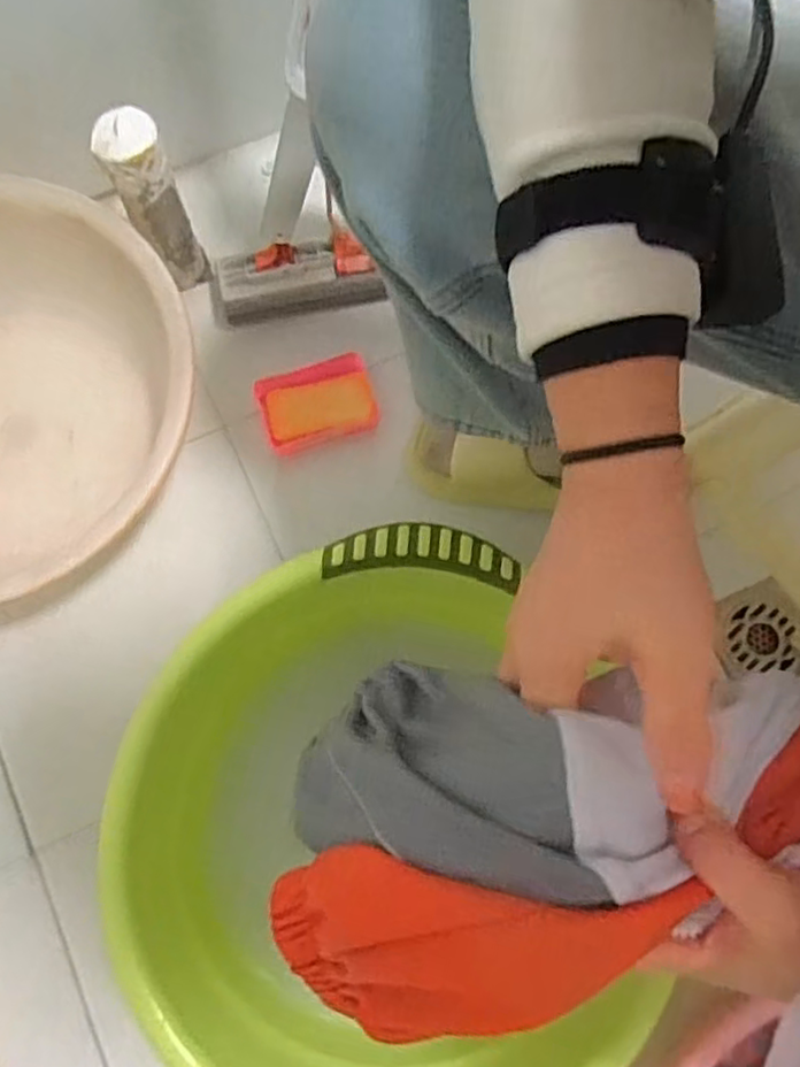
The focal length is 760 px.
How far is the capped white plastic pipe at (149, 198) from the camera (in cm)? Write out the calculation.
Edge pixels: (112, 109), (182, 291)
Real size ~ 18.3 cm
Apparent size = sqrt((182 - 112)**2 + (291 - 109)**2) = 195 px
Depth = focal length * real size / apparent size = 760 * 18.3 / 195 = 71.3 cm
